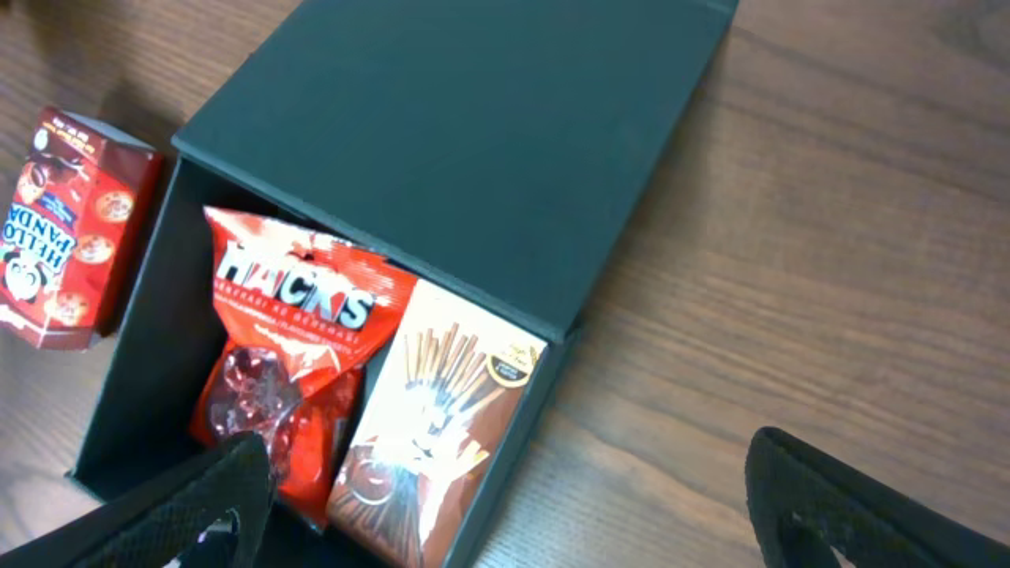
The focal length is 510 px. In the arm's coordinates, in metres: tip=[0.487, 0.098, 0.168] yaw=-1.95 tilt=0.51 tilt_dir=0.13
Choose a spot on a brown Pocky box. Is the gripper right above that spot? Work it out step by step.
Brown Pocky box: at (464, 357)
Spot straight below the gripper: (591, 352)
Error right in the picture ≈ -0.058 m
Error up in the picture ≈ -0.002 m
Picture right, in the arm's axes = (cos(yaw), sin(yaw)) = (cos(-1.95), sin(-1.95)) = (-0.370, -0.929)
Picture up, in the arm's axes = (-sin(yaw), cos(yaw)) = (0.929, -0.370)
Move = error right × picture right + error up × picture up = -0.058 × (-0.370, -0.929) + (-0.002) × (0.929, -0.370) = (0.020, 0.055) m
New position = tip + move = (0.487, 0.098) + (0.020, 0.055) = (0.507, 0.153) m
Distance to move = √(0.020² + 0.055²) = 0.059 m
Lined up (within 0.02 m)? 0.059 ≥ 0.02, so no
